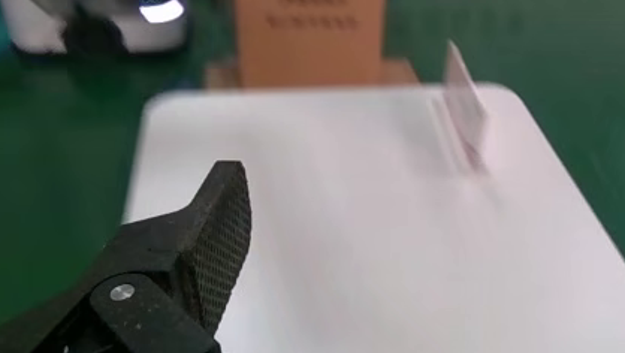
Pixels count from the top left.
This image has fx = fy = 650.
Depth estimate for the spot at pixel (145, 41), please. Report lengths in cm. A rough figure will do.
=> 233 cm
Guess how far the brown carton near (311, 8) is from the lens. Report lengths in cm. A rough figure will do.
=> 165 cm
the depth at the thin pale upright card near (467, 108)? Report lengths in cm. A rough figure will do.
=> 87 cm
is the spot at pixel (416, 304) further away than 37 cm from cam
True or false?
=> true
